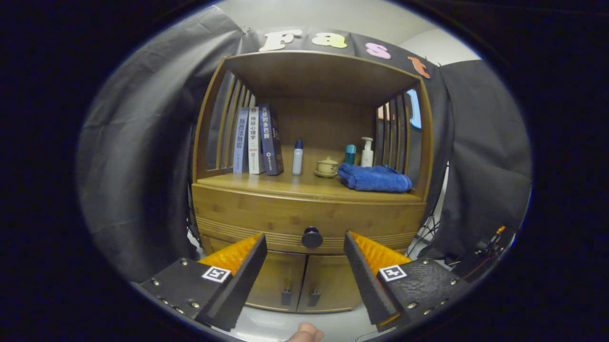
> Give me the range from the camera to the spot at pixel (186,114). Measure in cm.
50.6 cm
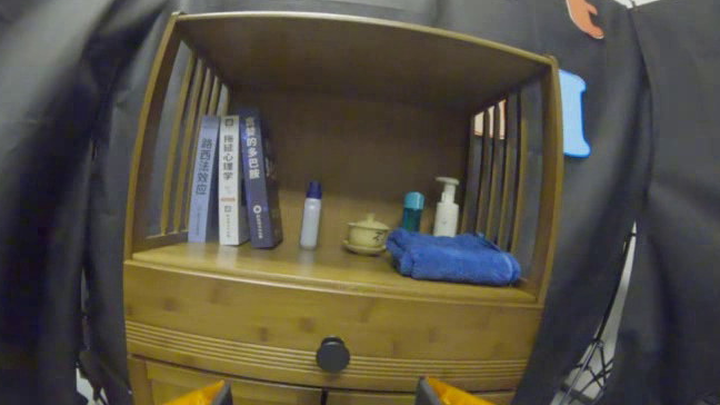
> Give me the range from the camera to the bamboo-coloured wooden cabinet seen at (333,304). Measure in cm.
39.4 cm
